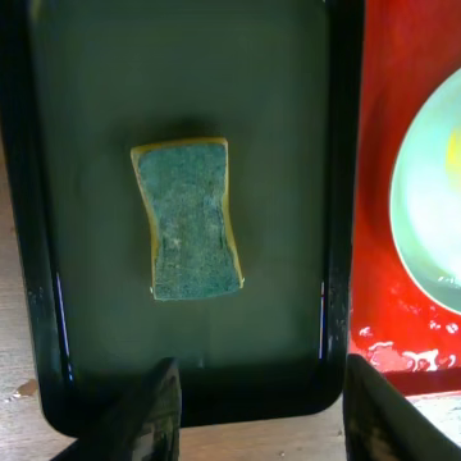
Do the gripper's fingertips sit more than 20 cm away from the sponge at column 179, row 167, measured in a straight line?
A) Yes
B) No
B)

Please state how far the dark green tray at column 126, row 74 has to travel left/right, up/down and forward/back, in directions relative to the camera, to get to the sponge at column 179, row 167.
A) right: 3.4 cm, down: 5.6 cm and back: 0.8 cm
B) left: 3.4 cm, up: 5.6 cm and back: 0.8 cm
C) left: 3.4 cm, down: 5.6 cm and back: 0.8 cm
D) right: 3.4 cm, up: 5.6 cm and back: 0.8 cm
A)

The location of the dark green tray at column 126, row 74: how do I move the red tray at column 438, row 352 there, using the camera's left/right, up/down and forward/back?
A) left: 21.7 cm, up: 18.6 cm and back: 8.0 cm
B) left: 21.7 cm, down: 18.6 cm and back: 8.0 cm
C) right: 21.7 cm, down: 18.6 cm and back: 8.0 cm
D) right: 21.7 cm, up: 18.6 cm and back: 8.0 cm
A)

